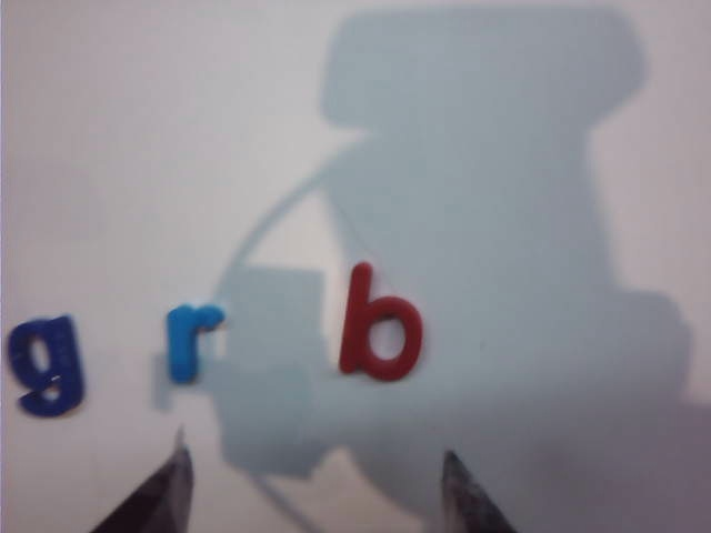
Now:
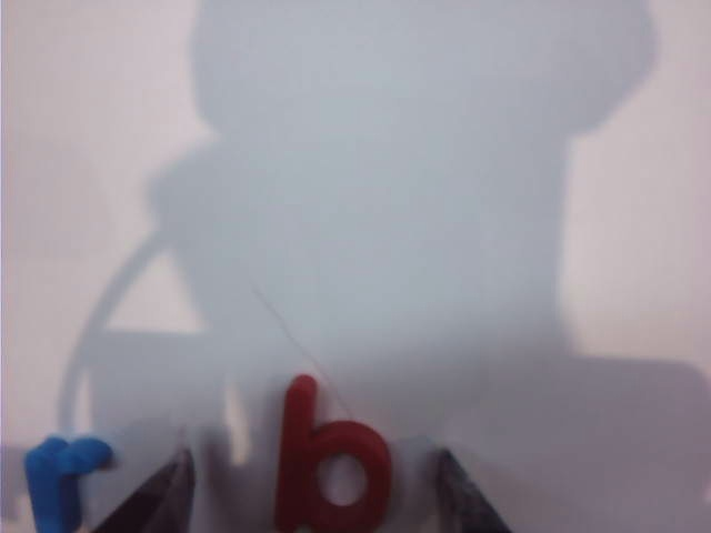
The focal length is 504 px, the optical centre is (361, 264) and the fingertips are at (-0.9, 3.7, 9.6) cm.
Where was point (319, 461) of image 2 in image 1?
[372, 323]
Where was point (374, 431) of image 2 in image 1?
[411, 304]
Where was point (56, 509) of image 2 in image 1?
[185, 351]
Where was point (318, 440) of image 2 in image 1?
[372, 307]
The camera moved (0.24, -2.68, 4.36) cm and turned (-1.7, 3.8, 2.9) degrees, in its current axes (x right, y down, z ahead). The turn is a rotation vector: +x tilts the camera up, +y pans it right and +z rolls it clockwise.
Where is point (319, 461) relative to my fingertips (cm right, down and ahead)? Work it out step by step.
Same point in image 1: (372, 323)
Lens distortion: small
With the camera's turn undone = (372, 323) rotated by (1.7, -3.8, -2.9) degrees = (341, 308)
Parallax in y = 308 - 461 = -153 px
Pixels from centre = 308 - 264 = 44 px
Depth = (focal length · move down - pixels from centre · move ahead) / parallax = (504 · (-2.68) - 44 · 4.36) / (-153) = (-1350.72 - 191.84) / (-153) = -1542.56 / (-153) = 10.1 cm
Right of the camera = (x - centre x) · depth / focal length = (319 - 361) · 10.1 / 504 = -0.8 cm
Down from the camera = (y - centre y) · depth / focal length = (461 - 264) · 10.1 / 504 = 3.9 cm
From the fingertips = (right, down, depth) - fingertips = (-0.8, 3.9, 10.1) - (-0.9, 3.7, 9.6) = (0.1, 0.2, 0.5) cm
Between the fingers? yes
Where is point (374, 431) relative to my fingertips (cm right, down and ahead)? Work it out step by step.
Same point in image 1: (411, 304)
Lens distortion: small
With the camera's turn undone = (411, 304) rotated by (1.7, -3.8, -2.9) degrees = (379, 287)
Parallax in y = 287 - 431 = -144 px
Pixels from centre = 287 - 264 = 23 px
Depth = (focal length · move down - pixels from centre · move ahead) / parallax = (504 · (-2.68) - 23 · 4.36) / (-144) = (-1350.72 - 100.28) / (-144) = -1451 / (-144) = 10.1 cm
Right of the camera = (x - centre x) · depth / focal length = (374 - 361) · 10.1 / 504 = 0.3 cm
Down from the camera = (y - centre y) · depth / focal length = (431 - 264) · 10.1 / 504 = 3.3 cm
From the fingertips = (right, down, depth) - fingertips = (0.3, 3.3, 10.1) - (-0.9, 3.7, 9.6) = (1.2, -0.4, 0.5) cm
Between the fingers? maybe
